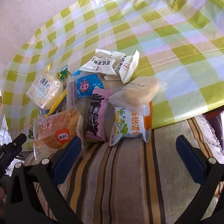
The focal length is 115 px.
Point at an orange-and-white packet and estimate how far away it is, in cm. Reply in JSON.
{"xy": [129, 125], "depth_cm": 13.6}
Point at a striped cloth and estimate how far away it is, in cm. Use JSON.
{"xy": [125, 177], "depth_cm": 9.8}
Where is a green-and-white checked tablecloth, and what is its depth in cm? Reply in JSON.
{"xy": [176, 38], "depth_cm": 22.2}
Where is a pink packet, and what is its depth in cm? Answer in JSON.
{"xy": [97, 116], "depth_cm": 16.5}
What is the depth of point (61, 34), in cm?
41.8
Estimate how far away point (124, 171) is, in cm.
10.4
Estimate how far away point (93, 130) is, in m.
0.162
